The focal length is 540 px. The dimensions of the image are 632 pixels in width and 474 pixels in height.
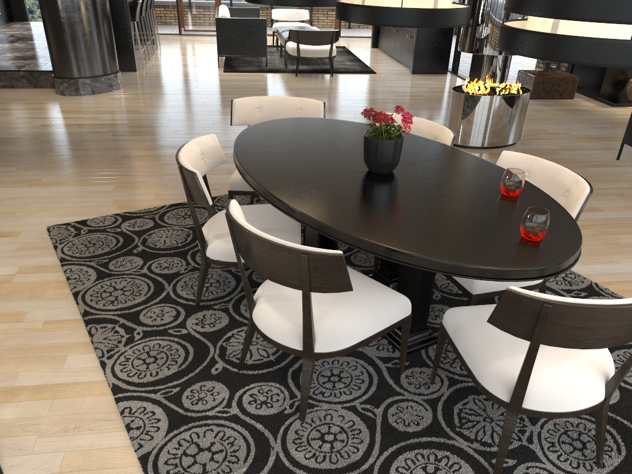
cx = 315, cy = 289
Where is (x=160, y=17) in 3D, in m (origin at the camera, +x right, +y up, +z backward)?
(-3.48, 6.08, -12.20)

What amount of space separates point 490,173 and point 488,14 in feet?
10.1

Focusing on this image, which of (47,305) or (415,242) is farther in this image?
(47,305)

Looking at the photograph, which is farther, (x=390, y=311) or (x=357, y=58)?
(x=357, y=58)

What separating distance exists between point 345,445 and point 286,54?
8150 mm

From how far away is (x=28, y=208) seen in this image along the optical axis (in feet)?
13.0

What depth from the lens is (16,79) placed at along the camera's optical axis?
23.7 ft

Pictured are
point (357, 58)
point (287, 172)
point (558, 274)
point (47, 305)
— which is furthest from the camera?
point (357, 58)

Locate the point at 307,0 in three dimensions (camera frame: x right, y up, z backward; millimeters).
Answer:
(-41, 1405, -2650)

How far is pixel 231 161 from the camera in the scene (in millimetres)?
4997

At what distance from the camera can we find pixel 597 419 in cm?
199

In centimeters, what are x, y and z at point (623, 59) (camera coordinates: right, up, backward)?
(76, 57, -134)

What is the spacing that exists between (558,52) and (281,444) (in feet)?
5.24

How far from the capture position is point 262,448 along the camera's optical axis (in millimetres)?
2089

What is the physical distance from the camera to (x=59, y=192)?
4247 mm

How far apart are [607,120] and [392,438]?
630 centimetres

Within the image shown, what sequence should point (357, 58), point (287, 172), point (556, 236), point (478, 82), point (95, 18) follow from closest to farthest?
point (556, 236) < point (287, 172) < point (478, 82) < point (95, 18) < point (357, 58)

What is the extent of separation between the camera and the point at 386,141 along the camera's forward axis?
2.44 meters

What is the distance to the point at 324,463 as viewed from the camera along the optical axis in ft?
6.70

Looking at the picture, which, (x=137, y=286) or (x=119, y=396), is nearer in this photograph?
(x=119, y=396)

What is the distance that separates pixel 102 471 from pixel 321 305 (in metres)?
1.03

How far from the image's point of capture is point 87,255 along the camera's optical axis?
335 centimetres

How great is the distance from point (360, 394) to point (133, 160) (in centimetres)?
355
